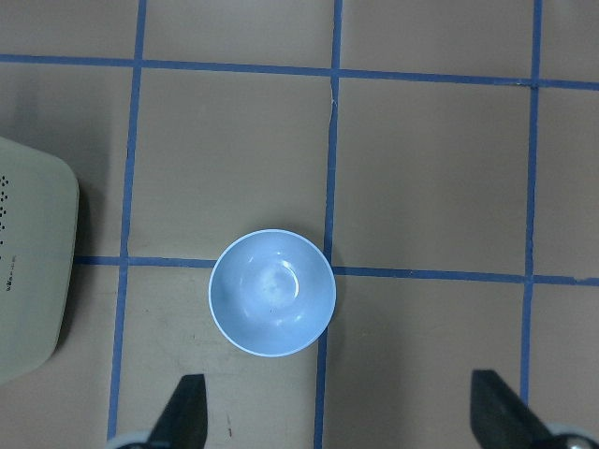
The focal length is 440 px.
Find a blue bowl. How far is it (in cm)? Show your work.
Pixel: (272, 292)
Opposite edges: (208, 293), (335, 293)
Size in pixels = 335 − 208 = 127 px
Actual size ≈ 13.8 cm
Distance = focal length × actual size / size in pixels = 440 × 13.8 / 127 = 47.8 cm
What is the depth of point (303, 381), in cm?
51.4
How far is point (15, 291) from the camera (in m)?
0.401
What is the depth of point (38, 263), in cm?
43.7
